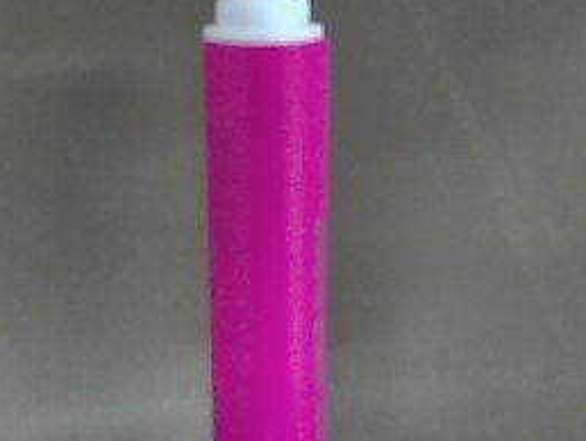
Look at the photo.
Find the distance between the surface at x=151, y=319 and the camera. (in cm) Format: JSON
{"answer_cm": 16.9}
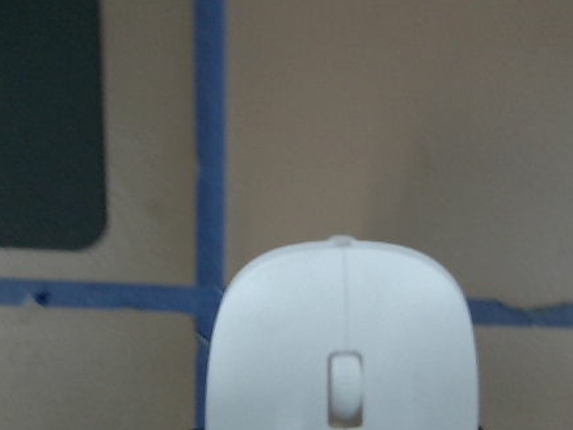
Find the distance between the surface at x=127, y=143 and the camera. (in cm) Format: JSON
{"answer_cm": 20.3}
